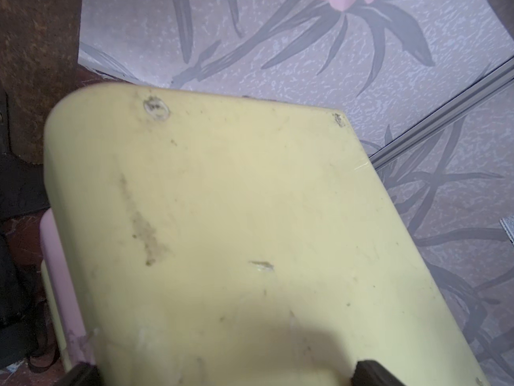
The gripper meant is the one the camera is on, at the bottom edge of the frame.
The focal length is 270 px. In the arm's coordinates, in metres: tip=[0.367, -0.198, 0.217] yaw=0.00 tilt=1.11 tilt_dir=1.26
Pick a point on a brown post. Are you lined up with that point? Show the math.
Brown post: at (35, 14)
Spot straight below the gripper: (226, 375)
Gap right in the picture ≈ -0.117 m
Gap up in the picture ≈ 0.187 m
Picture right, in the arm's axes = (cos(yaw), sin(yaw)) = (cos(0.00), sin(0.00)) = (1.000, 0.000)
Picture up, in the arm's axes = (-sin(yaw), cos(yaw)) = (0.000, 1.000)
Move = gap right × picture right + gap up × picture up = -0.117 × (1.000, 0.000) + 0.187 × (0.000, 1.000) = (-0.117, 0.187) m
Goal = tip + move = (0.367, -0.198) + (-0.117, 0.187) = (0.250, -0.011) m
Length of the move = √((-0.117)² + 0.187²) = 0.221 m
Lined up (within 0.02 m)? 0.221 ≥ 0.02, so no
